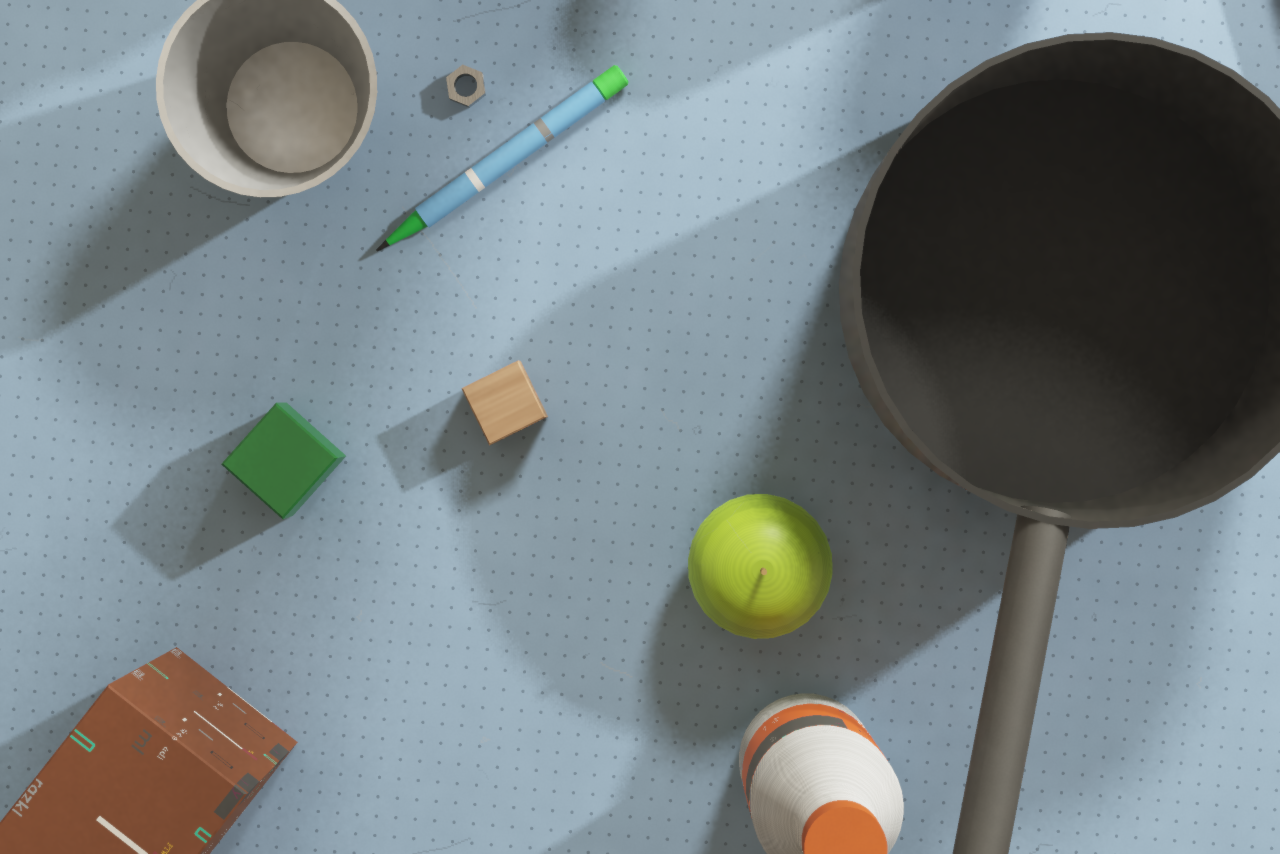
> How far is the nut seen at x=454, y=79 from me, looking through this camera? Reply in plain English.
About 1.180 m.
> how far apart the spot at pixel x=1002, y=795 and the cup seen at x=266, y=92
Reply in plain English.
That's roughly 0.445 m.
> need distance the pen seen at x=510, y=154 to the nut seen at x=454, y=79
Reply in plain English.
My estimate is 0.042 m.
